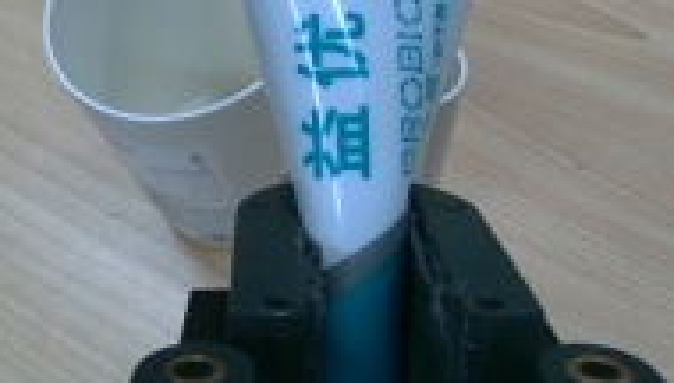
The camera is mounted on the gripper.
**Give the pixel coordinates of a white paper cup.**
(150, 76)

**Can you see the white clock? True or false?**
false

